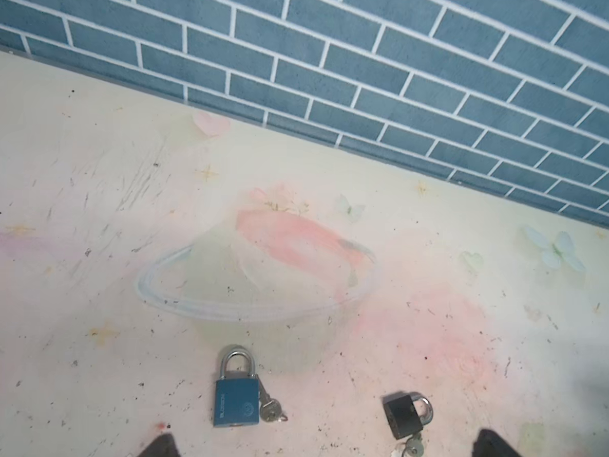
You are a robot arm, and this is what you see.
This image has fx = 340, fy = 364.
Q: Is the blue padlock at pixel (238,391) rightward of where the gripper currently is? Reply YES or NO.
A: NO
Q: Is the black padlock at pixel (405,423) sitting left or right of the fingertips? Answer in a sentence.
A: Measured against the claw, the black padlock at pixel (405,423) lies right.
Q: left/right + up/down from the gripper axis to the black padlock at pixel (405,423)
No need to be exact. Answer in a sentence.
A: The in-plane displacement from the gripper axis to the black padlock at pixel (405,423) amounts to 83 mm right and 202 mm down.
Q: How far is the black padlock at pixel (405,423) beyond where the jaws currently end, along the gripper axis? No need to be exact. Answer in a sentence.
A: Along the gripper's pointing direction, the black padlock at pixel (405,423) lies ahead of the fingertips by 164 mm.
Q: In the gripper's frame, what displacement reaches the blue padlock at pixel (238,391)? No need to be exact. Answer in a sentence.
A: Using the gripper's own axes, the move from the fingertips to the blue padlock at pixel (238,391) is 71 mm left, 153 mm down and 158 mm forward.
